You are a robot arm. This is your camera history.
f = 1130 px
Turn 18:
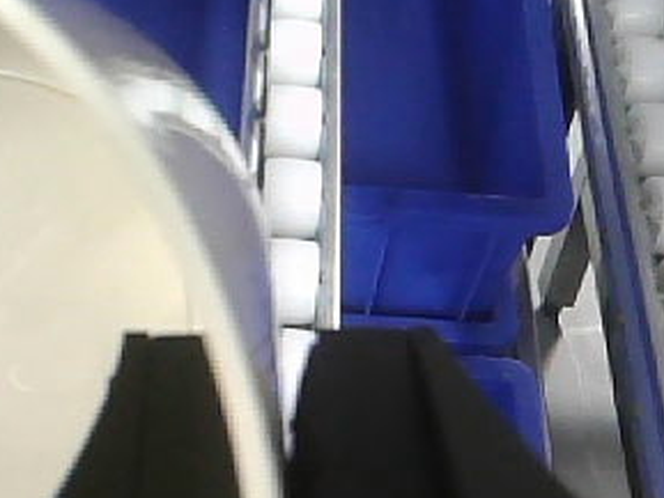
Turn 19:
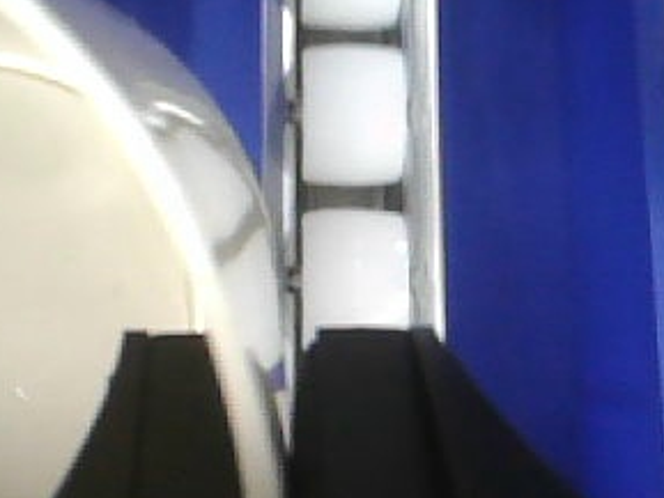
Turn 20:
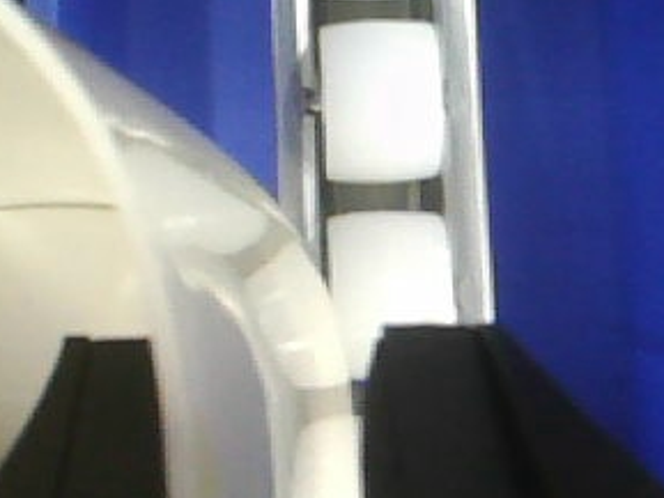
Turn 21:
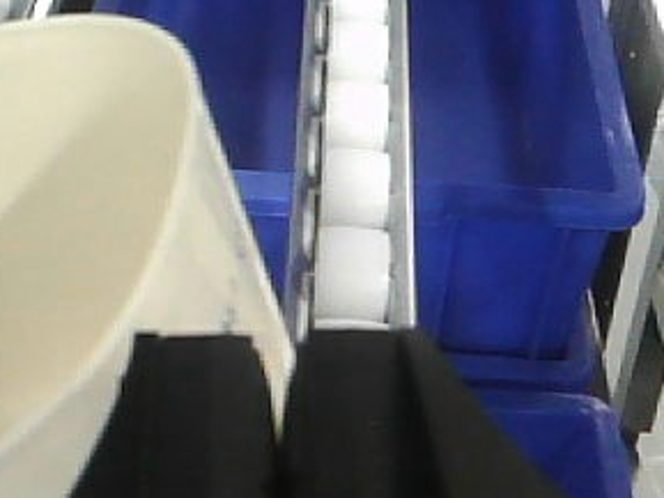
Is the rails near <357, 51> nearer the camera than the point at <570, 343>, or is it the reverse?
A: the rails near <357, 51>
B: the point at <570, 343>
A: the rails near <357, 51>
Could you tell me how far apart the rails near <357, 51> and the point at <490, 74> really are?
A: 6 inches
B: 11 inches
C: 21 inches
C: 21 inches
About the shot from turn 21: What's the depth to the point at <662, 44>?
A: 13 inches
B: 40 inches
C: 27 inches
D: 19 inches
D: 19 inches
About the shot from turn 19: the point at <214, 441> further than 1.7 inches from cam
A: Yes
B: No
A: Yes
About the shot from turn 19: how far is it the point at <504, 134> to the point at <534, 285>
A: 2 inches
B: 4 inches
B: 4 inches
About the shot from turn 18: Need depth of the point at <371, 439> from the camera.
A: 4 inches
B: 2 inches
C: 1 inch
A: 4 inches
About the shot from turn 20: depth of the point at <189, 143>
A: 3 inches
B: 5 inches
B: 5 inches
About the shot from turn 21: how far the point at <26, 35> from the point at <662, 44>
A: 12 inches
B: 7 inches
A: 12 inches
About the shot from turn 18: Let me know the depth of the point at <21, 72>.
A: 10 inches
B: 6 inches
B: 6 inches
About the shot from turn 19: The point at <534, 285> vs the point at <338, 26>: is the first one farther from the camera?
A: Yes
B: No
A: Yes
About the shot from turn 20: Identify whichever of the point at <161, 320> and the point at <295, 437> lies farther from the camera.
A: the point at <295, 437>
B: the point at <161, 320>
A: the point at <295, 437>
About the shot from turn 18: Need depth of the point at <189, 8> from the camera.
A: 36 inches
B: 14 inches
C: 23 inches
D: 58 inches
A: 36 inches
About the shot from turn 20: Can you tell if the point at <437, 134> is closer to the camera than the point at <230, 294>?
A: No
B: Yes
A: No
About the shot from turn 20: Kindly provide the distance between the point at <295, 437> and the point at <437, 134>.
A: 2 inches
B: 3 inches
B: 3 inches
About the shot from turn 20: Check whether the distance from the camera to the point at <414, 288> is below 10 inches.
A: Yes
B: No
A: Yes
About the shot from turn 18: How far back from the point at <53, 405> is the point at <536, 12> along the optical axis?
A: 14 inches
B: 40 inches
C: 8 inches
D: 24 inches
D: 24 inches
